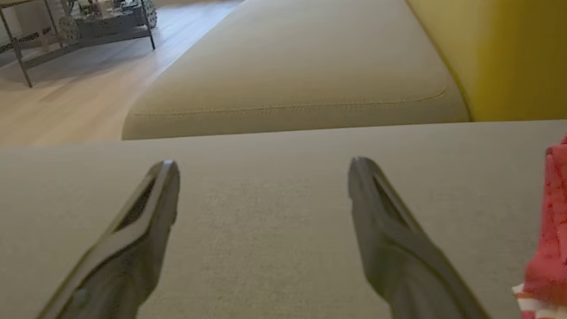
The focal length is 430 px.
[INFO] sensor-to-spot at pixel (28, 186) distance (m): 0.425
[INFO] the spot at pixel (316, 300)/the spot at pixel (266, 93) farther from lens: spot at pixel (266, 93)
[INFO] the spot at pixel (302, 42)/the spot at pixel (349, 144) farther from lens: spot at pixel (302, 42)
[INFO] range to the spot at pixel (405, 82) (m): 0.667
[INFO] the spot at pixel (21, 10) depth estimate (m): 2.752
[INFO] 3D dist the spot at pixel (28, 186) to the spot at pixel (405, 82) (m): 0.535
